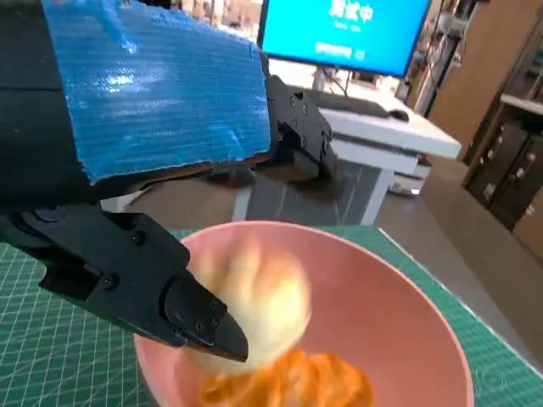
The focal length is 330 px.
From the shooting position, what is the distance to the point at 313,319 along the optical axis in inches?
11.31

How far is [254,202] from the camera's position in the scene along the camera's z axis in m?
1.283

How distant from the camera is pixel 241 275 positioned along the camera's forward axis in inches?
6.80

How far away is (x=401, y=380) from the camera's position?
0.227 meters

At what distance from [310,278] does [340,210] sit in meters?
0.995

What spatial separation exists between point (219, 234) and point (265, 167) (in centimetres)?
14.7

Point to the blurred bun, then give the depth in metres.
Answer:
(259,298), 0.165 metres

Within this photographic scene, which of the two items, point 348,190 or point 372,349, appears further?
point 348,190

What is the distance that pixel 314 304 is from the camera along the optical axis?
290mm

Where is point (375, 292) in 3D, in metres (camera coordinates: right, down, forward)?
(0.086, 0.071, 0.270)

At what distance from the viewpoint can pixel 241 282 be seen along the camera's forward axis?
0.169 meters

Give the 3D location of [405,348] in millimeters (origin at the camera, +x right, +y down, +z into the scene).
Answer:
(98, 103, 238)

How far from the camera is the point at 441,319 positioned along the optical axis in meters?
0.229

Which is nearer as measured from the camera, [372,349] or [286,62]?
[372,349]

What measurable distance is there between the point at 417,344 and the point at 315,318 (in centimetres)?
8.5

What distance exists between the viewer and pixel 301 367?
0.694 feet

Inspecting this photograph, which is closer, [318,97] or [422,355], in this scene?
[422,355]

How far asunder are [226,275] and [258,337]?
0.111 feet
